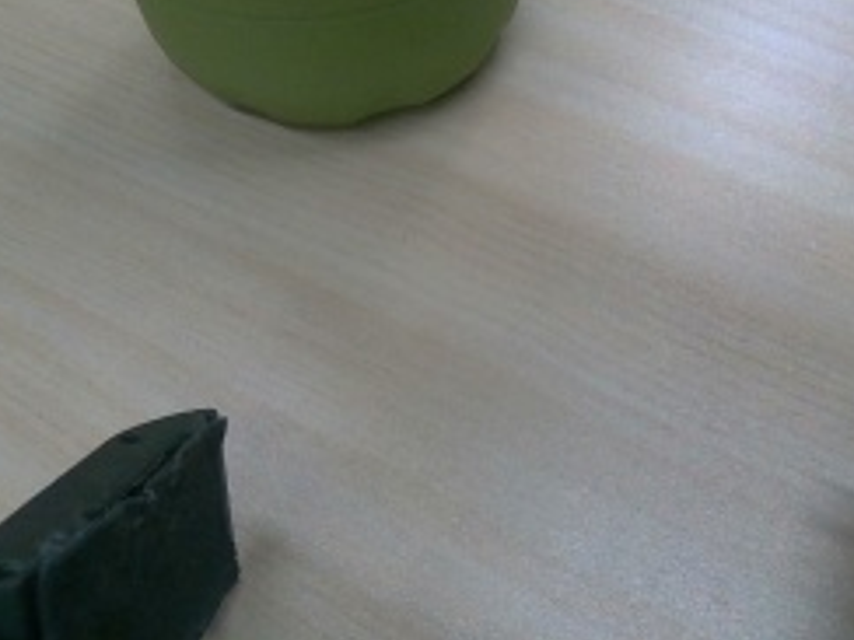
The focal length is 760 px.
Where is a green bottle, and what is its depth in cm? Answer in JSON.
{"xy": [323, 40], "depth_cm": 11.8}
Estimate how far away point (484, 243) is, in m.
0.127
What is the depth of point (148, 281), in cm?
12.4
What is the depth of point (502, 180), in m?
0.134
